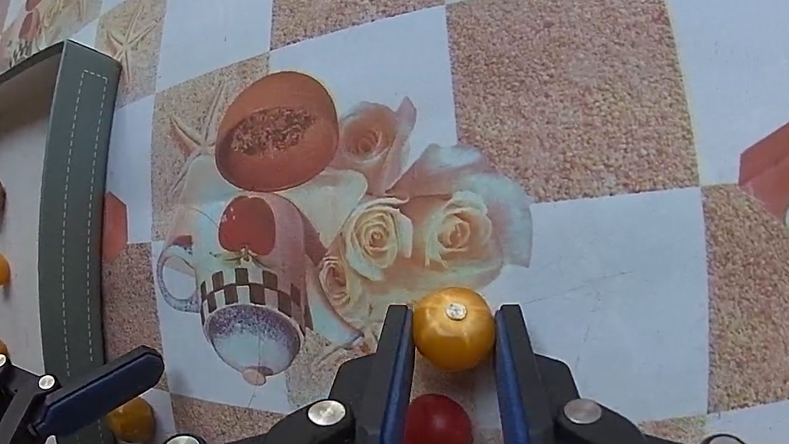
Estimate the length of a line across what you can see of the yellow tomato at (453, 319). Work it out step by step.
True size: about 2.1 cm
Edge pixels: (453, 288), (453, 371)
Apparent size = 371 - 288 = 83 px
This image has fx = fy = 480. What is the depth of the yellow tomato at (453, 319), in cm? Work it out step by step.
Depth = focal length * true size / apparent size = 480 * 2.1 / 83 = 12.1 cm
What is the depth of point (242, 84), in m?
0.161
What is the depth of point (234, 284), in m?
0.156
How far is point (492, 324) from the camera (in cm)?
12.1
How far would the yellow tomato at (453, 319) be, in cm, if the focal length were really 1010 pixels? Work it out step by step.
Depth = focal length * true size / apparent size = 1010 * 2.1 / 83 = 25.6 cm
